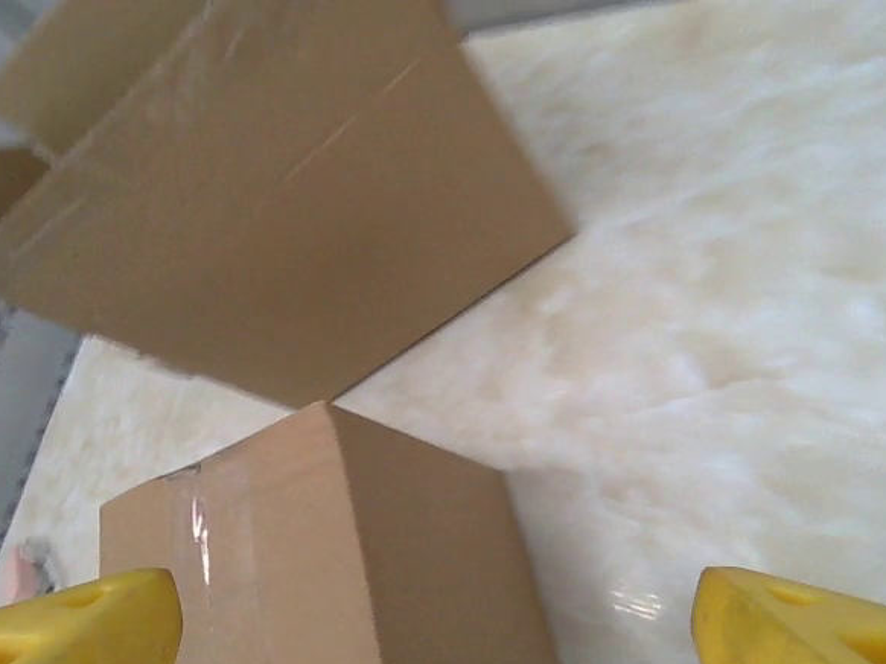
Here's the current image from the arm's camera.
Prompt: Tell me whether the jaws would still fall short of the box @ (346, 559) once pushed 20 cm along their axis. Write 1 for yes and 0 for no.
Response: 0

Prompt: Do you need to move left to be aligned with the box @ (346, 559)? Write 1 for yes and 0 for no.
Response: 1

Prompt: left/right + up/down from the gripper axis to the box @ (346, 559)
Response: 2.9 cm to the left and 6.8 cm down

